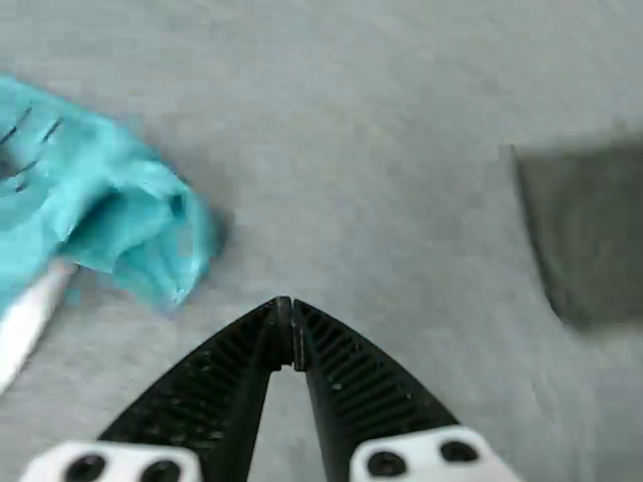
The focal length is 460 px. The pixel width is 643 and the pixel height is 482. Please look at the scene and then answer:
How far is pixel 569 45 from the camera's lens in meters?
0.386

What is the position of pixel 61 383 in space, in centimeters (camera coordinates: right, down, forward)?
(-16.4, 9.7, 30.3)

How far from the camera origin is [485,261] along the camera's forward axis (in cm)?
34.1

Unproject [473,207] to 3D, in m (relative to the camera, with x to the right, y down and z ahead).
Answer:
(0.125, -0.022, 0.349)

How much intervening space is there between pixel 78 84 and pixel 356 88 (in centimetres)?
21.1

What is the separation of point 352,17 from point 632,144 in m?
0.247

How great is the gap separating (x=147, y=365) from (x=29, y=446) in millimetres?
88

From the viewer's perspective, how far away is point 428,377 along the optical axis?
322mm

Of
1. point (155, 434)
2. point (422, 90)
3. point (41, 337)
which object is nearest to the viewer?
point (155, 434)

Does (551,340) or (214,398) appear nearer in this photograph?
(214,398)

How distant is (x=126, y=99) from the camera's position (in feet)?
1.132

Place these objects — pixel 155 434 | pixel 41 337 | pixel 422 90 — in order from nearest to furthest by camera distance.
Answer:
pixel 155 434
pixel 41 337
pixel 422 90

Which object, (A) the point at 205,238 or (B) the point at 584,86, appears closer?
(A) the point at 205,238

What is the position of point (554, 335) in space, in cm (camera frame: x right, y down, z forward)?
(17.8, 7.3, 33.5)

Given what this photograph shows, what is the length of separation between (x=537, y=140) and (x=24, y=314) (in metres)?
0.393

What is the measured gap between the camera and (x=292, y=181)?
343 millimetres

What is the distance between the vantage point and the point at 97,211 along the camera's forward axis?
312 millimetres

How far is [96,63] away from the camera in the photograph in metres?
0.349

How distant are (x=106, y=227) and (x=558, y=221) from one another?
12.45 inches

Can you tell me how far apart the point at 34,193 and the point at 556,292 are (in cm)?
37.6

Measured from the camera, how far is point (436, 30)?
0.377m

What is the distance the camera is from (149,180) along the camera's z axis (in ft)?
0.965

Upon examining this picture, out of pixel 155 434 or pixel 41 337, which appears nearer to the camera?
pixel 155 434
